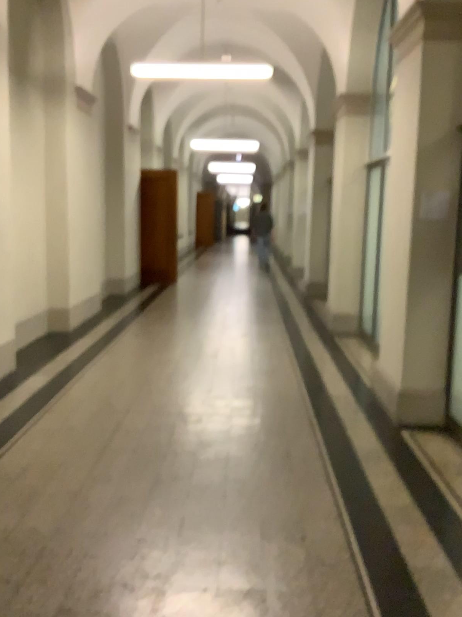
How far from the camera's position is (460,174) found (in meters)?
4.59

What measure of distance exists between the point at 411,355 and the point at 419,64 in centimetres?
211

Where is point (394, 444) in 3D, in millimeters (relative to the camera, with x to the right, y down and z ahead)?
(1102, 921, 4223)

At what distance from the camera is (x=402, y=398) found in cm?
468

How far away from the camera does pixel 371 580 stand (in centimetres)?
265

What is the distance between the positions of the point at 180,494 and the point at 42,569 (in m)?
0.89

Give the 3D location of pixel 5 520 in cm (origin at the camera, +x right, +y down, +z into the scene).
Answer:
(-111, 104, 312)

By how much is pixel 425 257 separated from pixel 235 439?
1.90m

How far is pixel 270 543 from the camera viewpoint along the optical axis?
2.95 m

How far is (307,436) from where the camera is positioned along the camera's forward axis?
14.2ft

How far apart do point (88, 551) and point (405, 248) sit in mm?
3120

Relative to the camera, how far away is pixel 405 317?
185 inches

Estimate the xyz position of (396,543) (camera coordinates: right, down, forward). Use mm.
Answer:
(784, 1106, 2960)

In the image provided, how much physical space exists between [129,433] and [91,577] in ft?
5.44

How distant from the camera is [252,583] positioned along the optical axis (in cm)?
264

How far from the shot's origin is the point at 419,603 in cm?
251

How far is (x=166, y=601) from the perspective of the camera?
8.26ft
